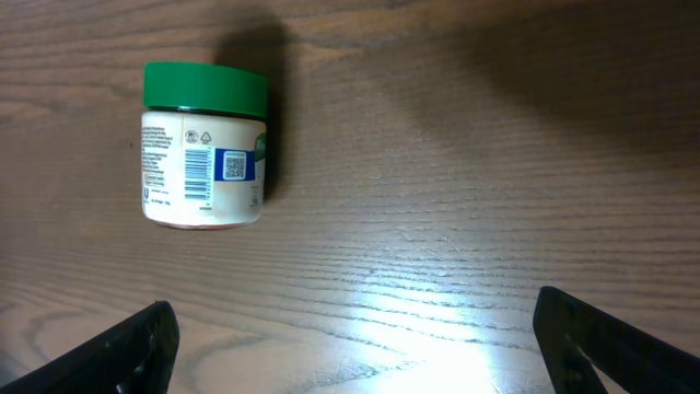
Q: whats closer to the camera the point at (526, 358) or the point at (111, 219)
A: The point at (526, 358).
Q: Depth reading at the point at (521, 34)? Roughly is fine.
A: 174 mm.
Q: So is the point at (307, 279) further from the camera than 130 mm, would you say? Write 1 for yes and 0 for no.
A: 1
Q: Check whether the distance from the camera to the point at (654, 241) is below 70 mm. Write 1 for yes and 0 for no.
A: 0
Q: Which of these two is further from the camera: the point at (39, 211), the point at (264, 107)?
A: The point at (39, 211).
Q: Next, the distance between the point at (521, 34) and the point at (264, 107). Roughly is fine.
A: 140 mm.
